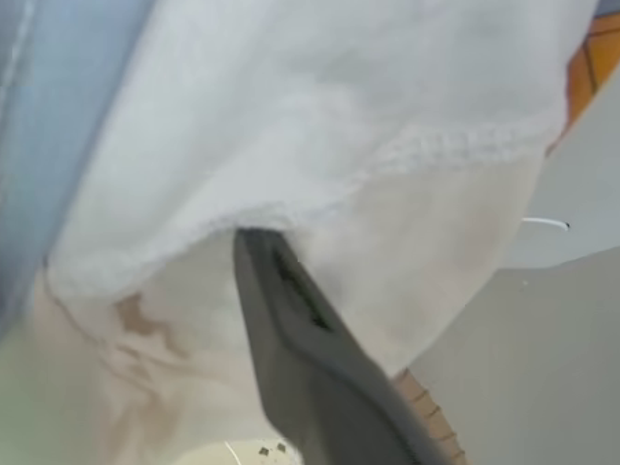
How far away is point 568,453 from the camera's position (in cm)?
42.1

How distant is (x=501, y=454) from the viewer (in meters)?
0.405

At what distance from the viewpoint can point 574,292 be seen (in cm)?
44.6

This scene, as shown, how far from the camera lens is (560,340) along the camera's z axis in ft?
1.429

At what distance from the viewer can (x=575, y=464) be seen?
42.1 centimetres
